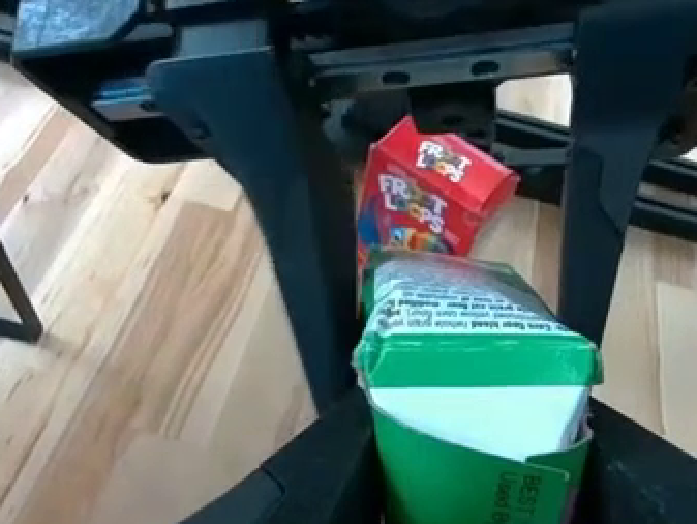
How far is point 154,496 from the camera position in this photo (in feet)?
1.191

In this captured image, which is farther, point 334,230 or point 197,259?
point 197,259

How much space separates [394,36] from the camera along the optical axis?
5.92 inches

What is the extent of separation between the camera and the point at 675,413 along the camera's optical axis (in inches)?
16.70

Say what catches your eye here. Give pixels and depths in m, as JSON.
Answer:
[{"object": "green cereal box", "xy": [474, 344], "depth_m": 0.083}]

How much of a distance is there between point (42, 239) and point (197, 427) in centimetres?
17.2

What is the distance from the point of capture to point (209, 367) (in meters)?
0.413

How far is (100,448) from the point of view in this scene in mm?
376

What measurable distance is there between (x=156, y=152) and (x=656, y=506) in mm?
165

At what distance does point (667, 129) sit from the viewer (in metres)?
0.147

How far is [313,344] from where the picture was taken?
0.133 m

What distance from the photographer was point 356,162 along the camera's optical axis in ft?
1.726

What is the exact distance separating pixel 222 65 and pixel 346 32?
0.104 ft

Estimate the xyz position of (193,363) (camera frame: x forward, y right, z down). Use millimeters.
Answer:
(414, -93, 62)

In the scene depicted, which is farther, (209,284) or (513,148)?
(513,148)

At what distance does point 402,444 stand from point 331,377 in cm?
5.3

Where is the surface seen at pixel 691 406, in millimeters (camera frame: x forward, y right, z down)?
(429, 233, 98)

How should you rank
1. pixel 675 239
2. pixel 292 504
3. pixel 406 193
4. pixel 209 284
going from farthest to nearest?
1. pixel 675 239
2. pixel 209 284
3. pixel 406 193
4. pixel 292 504
